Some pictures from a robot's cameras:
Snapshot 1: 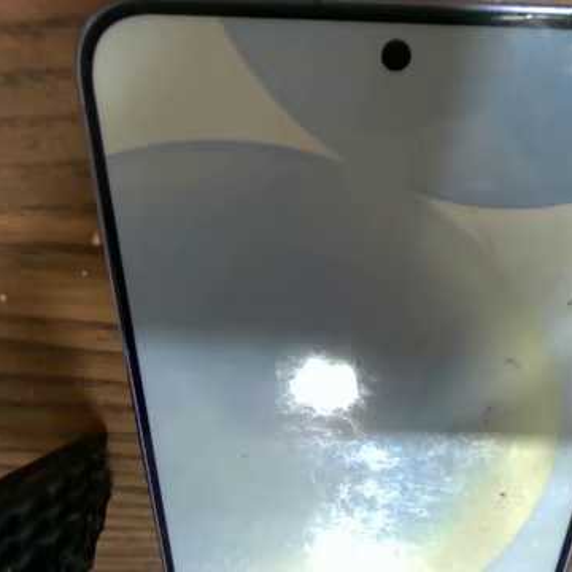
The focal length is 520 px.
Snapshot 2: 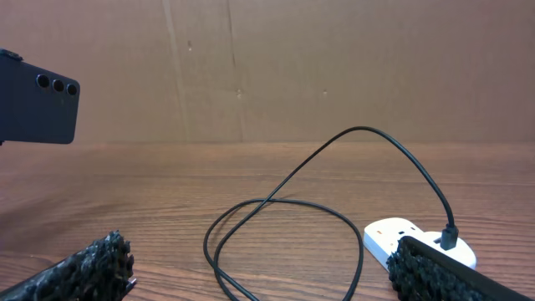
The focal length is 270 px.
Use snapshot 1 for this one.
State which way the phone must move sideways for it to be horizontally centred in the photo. Left.
